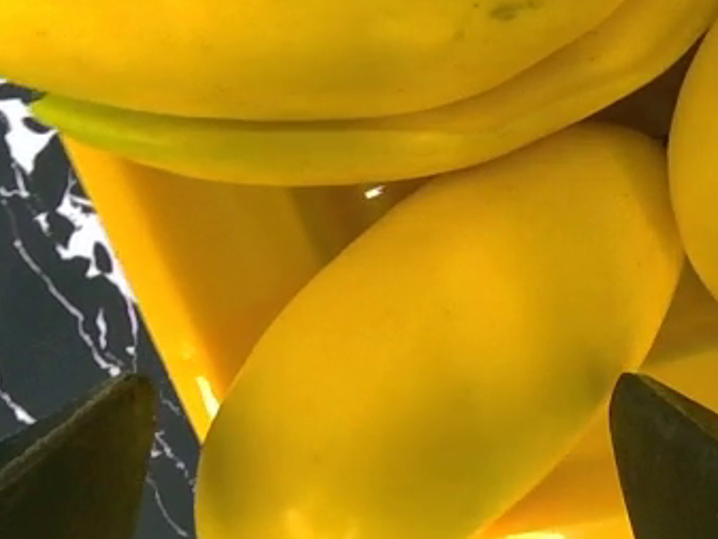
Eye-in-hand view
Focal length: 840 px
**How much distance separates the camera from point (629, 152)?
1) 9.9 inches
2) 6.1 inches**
2

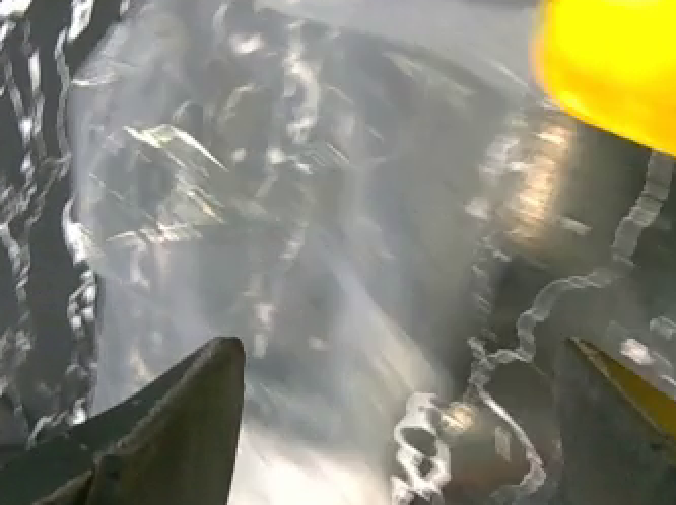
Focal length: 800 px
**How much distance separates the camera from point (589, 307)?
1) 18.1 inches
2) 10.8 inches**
2

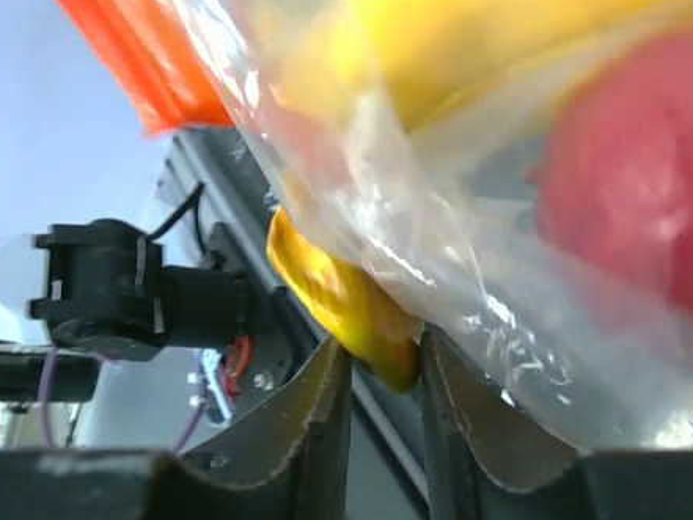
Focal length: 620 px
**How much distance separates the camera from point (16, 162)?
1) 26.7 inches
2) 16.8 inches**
1

